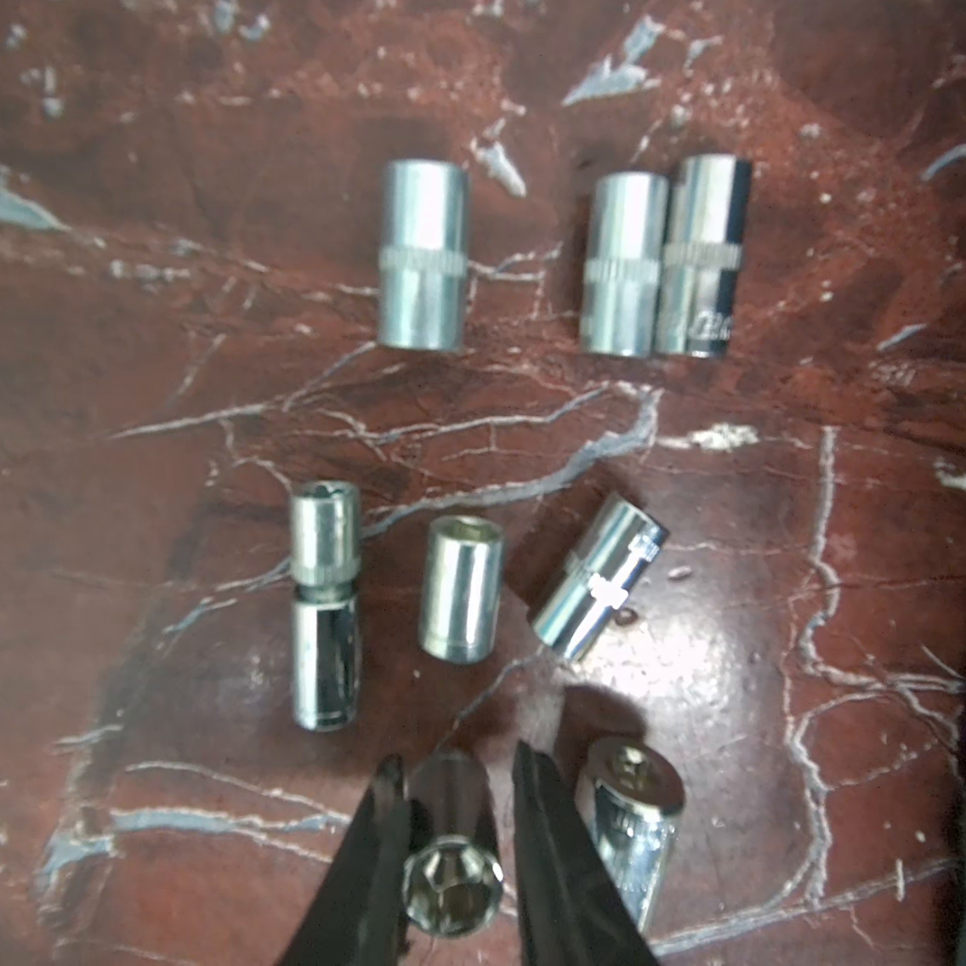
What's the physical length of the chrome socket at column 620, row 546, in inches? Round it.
~1 inch.
